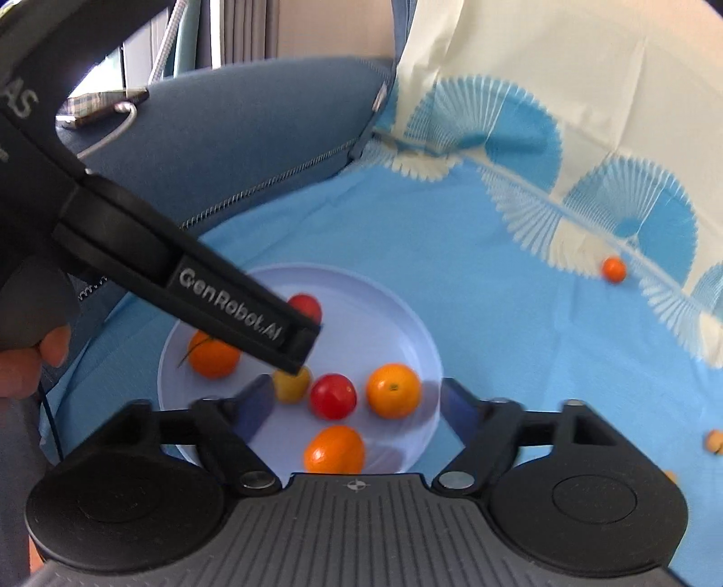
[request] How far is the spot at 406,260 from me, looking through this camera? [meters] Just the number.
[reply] 0.334
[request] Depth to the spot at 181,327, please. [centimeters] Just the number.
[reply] 22.0
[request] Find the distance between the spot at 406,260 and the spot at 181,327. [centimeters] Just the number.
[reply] 21.8
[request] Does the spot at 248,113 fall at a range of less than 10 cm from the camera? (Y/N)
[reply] N
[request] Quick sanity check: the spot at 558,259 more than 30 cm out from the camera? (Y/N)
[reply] Y
